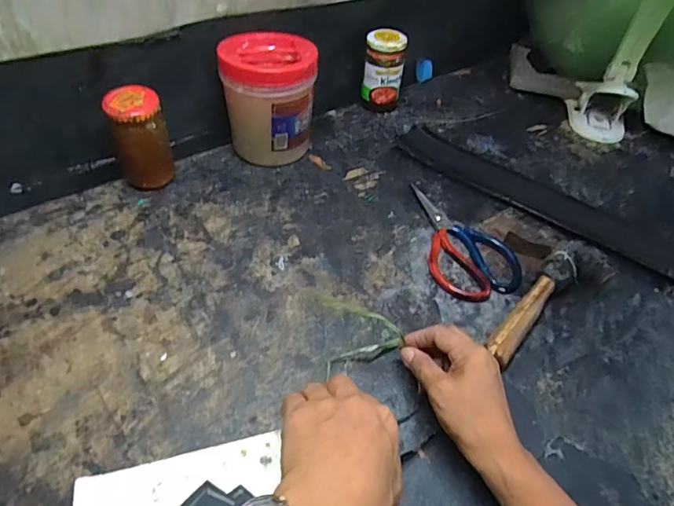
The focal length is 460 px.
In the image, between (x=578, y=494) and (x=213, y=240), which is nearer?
(x=578, y=494)

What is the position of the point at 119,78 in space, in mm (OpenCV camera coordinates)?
(-257, -206, 540)

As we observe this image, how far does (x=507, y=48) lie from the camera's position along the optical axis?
0.906 meters

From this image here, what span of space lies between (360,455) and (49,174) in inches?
21.32

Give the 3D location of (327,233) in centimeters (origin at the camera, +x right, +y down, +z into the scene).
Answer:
(-1.1, -2.3, 55.5)

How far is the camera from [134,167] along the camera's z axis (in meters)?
0.547

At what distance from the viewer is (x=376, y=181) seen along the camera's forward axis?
0.628m

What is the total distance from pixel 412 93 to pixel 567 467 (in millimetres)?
609

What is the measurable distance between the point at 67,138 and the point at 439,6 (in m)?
0.618

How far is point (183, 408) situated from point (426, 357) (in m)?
0.217

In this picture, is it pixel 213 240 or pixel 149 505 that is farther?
pixel 213 240

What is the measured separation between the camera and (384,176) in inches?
24.94

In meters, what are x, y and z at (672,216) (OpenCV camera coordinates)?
(0.449, -0.049, 0.612)

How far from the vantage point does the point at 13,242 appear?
511mm

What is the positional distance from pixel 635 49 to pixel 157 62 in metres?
0.683

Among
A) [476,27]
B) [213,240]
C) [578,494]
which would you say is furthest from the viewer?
[476,27]

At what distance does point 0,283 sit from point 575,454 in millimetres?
578

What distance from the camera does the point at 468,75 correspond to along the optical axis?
854 mm

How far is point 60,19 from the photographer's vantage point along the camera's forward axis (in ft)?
1.600

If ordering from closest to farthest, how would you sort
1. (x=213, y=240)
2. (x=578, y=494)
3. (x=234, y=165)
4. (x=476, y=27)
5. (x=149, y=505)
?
(x=149, y=505) → (x=578, y=494) → (x=213, y=240) → (x=234, y=165) → (x=476, y=27)

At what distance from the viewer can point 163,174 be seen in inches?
22.38

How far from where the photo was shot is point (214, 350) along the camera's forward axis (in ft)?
1.437

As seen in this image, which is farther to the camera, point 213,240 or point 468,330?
point 213,240
